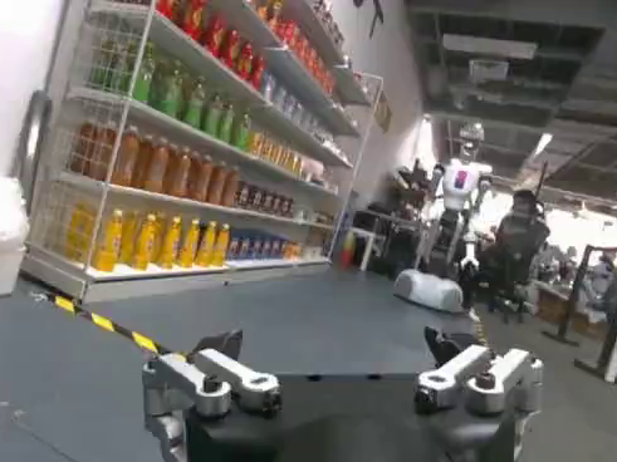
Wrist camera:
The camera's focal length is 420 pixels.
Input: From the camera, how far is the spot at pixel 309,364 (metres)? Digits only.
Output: 1.575
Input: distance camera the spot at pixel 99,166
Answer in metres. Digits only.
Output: 1.495
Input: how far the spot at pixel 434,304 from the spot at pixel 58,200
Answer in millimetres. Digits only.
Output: 3227
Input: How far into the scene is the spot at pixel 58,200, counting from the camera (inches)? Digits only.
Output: 60.4
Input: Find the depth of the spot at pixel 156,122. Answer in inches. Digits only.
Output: 66.1
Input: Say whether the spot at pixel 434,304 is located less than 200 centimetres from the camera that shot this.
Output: no
